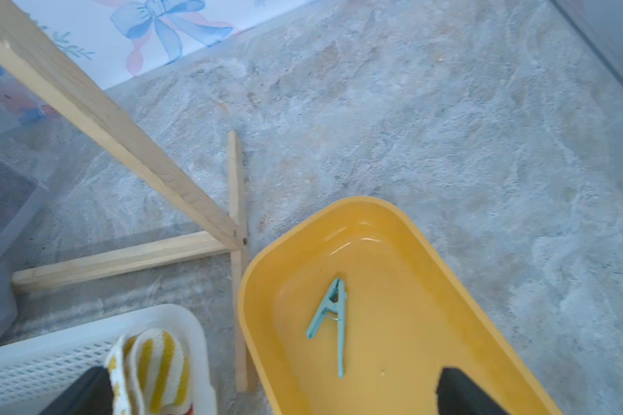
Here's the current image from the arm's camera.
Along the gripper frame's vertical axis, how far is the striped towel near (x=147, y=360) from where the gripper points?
Down by 5.5 inches.

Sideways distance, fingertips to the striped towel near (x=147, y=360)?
Left by 3.8 inches.

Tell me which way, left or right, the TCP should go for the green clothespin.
Right.

